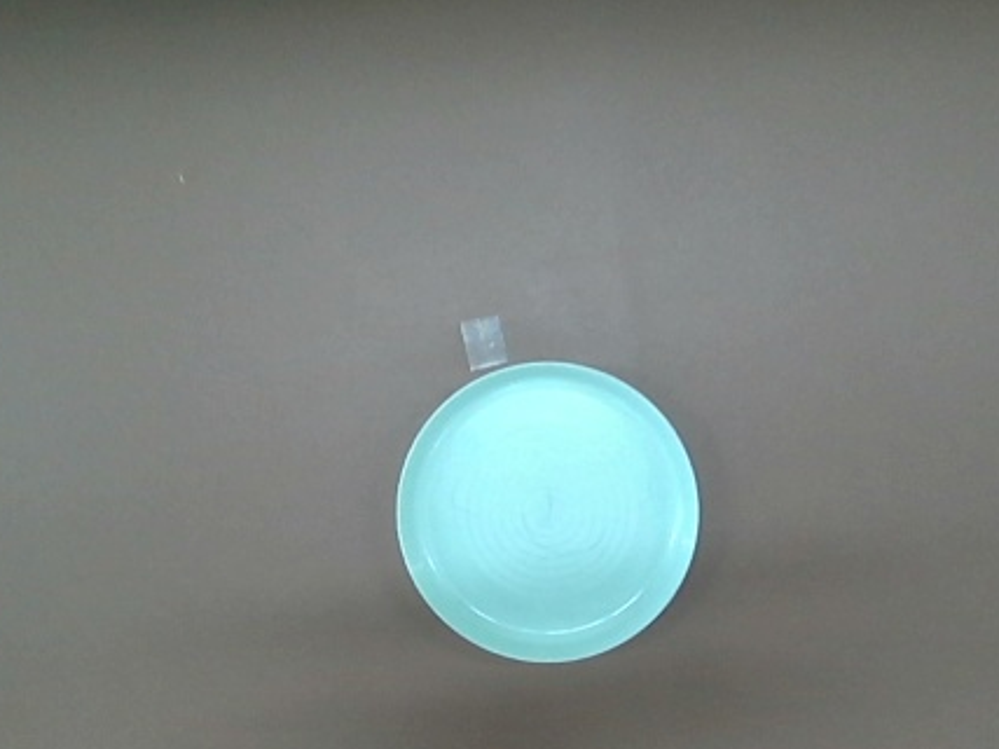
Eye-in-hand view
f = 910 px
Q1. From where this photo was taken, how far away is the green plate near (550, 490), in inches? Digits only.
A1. 22.2

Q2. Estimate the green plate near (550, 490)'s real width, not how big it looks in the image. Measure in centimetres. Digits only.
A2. 18.5

